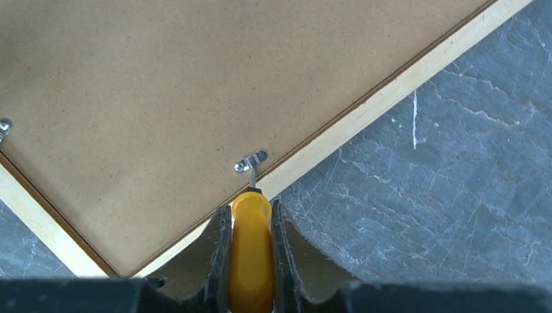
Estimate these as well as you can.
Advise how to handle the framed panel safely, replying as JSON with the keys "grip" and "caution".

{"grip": "Hold it by the wooden frame edges with even support", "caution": "Avoid pressing hard on the thin backing panel"}

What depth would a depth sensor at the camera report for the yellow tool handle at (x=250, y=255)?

9.2 cm

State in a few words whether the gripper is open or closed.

Closed around a handle

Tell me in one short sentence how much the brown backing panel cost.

I can't tell what the panel cost from a photo.

